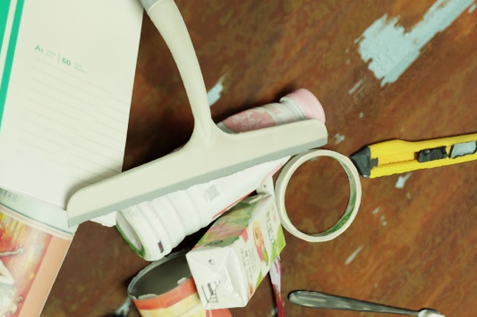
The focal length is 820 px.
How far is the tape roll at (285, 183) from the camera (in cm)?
75.6
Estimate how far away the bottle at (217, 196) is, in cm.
68.4
